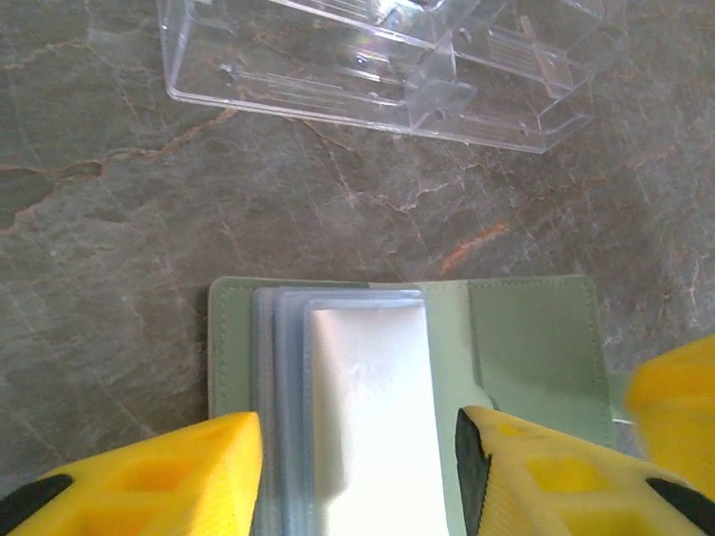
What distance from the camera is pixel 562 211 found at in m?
0.244

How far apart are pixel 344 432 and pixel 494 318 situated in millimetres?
96

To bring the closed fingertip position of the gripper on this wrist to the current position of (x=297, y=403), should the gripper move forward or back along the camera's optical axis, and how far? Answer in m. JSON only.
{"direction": "forward", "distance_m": 0.040}

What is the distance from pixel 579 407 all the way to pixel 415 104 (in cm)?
16.5

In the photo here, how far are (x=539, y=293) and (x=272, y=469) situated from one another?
152 millimetres

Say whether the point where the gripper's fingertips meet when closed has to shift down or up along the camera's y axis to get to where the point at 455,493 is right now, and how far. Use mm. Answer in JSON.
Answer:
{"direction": "down", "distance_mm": 48}

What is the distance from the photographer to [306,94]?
165 mm

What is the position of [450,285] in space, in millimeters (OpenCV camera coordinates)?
(42, 7, 185)

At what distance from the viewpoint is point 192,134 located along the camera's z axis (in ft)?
0.458

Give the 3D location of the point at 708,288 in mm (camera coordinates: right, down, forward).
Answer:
(272, 15, 332)

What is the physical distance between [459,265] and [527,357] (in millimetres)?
54

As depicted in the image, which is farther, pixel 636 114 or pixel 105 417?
pixel 636 114

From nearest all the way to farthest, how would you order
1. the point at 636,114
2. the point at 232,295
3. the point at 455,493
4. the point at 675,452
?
the point at 675,452 → the point at 232,295 → the point at 455,493 → the point at 636,114

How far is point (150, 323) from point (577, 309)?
20.6cm

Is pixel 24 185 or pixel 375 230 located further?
pixel 375 230

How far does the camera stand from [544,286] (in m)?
0.220

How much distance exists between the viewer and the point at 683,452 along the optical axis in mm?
104

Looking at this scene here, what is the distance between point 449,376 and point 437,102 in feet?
0.404

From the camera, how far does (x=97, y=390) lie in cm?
11.3

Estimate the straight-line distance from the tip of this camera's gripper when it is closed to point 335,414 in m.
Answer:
0.037

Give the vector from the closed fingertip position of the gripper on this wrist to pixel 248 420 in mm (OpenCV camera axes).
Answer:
(-22, -5, -7)

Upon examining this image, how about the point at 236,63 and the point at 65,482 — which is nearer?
the point at 65,482

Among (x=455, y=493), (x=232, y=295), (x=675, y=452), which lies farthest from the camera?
(x=455, y=493)

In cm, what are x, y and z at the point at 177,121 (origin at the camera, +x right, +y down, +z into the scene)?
(-5.5, -4.7, 13.8)

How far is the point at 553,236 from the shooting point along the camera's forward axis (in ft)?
0.772

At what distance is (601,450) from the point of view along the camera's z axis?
0.070m

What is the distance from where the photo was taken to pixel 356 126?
177 mm
